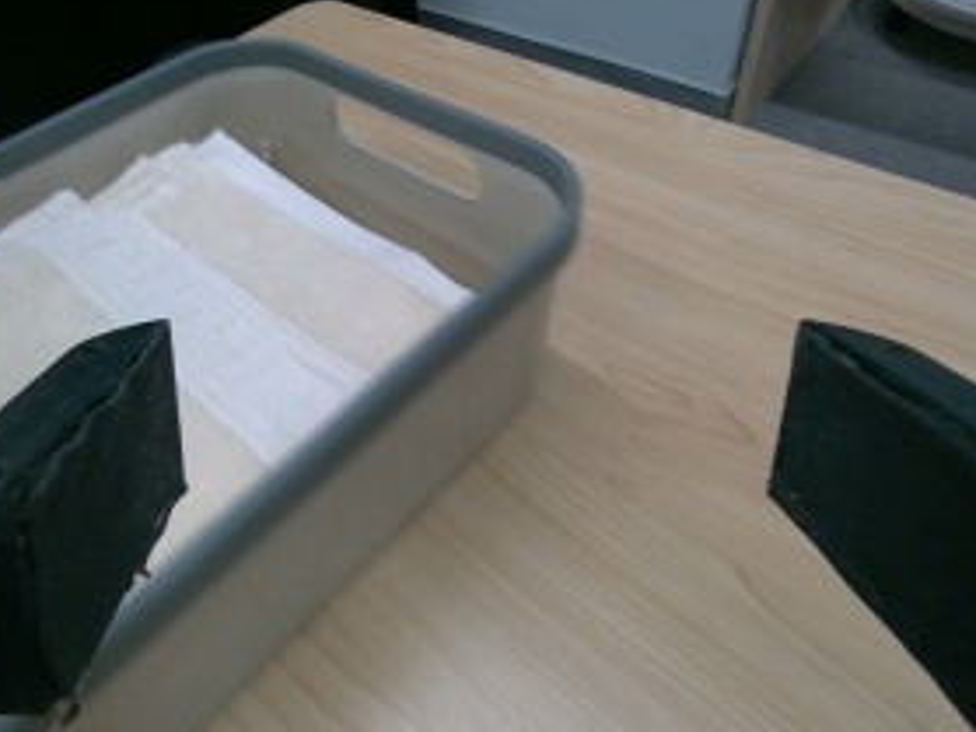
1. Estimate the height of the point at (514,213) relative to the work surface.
6.0 centimeters.
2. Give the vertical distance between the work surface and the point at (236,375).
4.8 centimeters.
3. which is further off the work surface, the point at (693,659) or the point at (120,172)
The point at (120,172).
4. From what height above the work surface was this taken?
23.0 centimeters.
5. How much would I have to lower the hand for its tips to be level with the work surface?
14.4 centimeters.
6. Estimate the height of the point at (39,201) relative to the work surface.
6.3 centimeters.
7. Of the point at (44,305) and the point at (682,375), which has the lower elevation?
The point at (682,375).
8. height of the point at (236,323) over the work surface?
4.9 centimeters.
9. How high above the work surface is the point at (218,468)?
4.7 centimeters.
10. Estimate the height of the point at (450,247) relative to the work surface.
3.0 centimeters.
